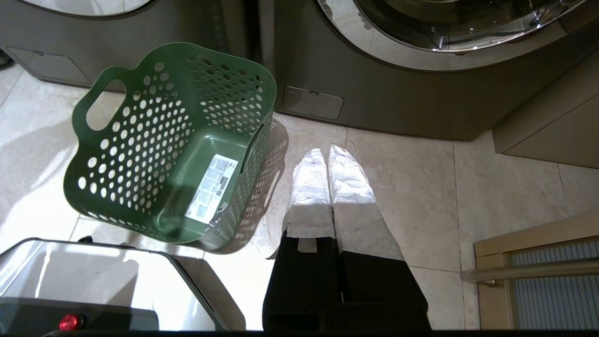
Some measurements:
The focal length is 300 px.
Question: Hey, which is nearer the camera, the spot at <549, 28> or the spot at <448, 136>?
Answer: The spot at <549, 28>

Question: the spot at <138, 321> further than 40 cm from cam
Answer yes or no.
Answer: Yes

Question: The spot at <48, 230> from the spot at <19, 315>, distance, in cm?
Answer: 35.0 cm

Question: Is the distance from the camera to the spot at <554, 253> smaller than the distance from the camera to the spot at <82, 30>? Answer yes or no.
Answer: Yes

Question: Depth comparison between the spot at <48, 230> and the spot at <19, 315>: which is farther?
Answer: The spot at <48, 230>

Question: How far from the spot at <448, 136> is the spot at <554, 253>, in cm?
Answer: 41.6 cm

